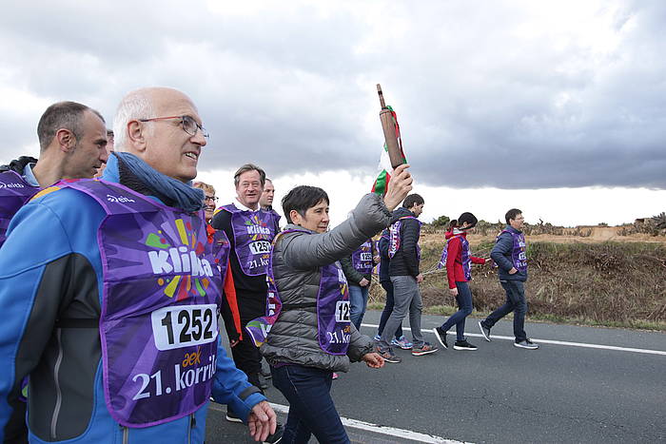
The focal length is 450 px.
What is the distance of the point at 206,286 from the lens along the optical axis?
5.34ft

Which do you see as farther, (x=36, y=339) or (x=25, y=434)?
(x=25, y=434)

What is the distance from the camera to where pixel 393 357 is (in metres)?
6.01

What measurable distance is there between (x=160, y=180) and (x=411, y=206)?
5346 millimetres

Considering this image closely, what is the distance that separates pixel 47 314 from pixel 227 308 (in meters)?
2.57

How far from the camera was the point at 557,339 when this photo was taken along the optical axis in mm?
7113

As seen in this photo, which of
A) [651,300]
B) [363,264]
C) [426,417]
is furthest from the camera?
[651,300]

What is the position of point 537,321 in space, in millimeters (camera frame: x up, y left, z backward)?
(-1946, -3976, -8680)

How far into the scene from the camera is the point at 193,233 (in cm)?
165

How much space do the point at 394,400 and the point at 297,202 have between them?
9.24 ft

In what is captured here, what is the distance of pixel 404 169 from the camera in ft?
6.79

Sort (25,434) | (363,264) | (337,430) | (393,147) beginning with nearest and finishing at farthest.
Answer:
(25,434) < (393,147) < (337,430) < (363,264)

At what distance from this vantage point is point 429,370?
568 cm

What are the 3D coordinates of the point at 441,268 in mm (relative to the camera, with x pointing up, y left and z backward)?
(-1617, -3778, -15453)

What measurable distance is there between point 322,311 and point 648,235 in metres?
16.9

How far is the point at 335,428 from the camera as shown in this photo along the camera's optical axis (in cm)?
258

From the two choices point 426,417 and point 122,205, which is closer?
point 122,205

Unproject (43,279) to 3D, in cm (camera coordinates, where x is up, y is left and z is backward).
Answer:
(-16, 79, -122)

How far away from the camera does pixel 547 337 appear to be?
23.8 ft

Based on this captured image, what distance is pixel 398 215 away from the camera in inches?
243

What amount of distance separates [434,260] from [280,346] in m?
16.1

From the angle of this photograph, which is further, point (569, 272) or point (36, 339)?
point (569, 272)

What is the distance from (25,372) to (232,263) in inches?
130
